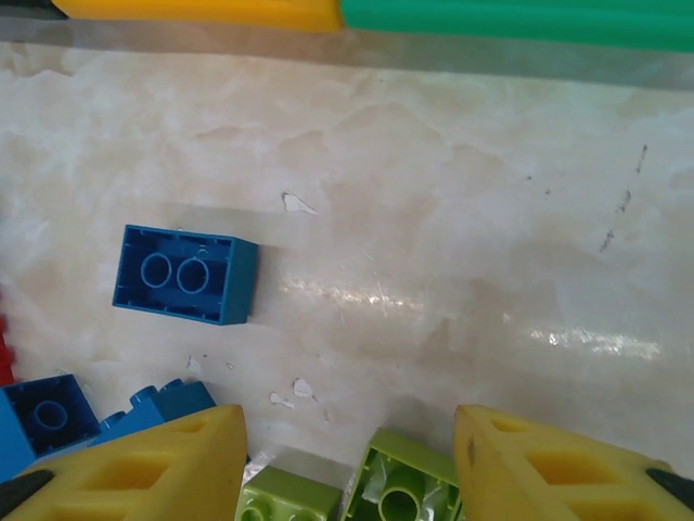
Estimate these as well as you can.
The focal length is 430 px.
Input: can u tell if the lime green brick @ (x=278, y=494) is left or right of gripper
Output: left
Input: Estimate how much forward motion is left before the fingertips draw even with the lime green brick @ (x=278, y=494). [inches] Number only.
Output: 1.1
Input: Estimate the vertical offset, in the gripper frame, from the end-effector axis to the lime green brick @ (x=278, y=494). [inches] Number only. Count down as positive.
Output: 2.4
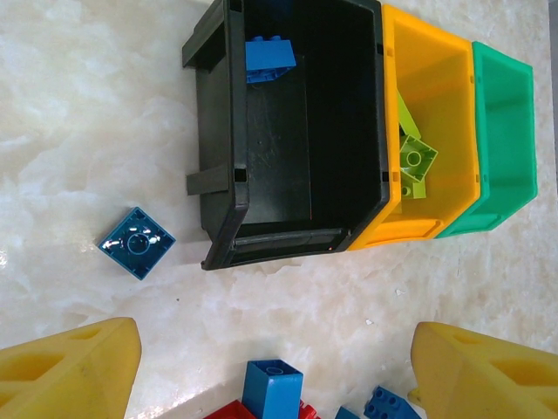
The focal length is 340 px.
Input: can u tell if the black bin @ (x=291, y=182) is left or right of gripper
Output: right
Input: Estimate how much forward motion is left before the fingertips draw even with the blue lego @ (x=138, y=242). [inches] Number only.
Output: 4.3
Input: Estimate the vertical offset, in the gripper frame, from the end-effector axis to the blue brick @ (x=270, y=58). [inches] Number only. Positive means down.
Output: -2.5
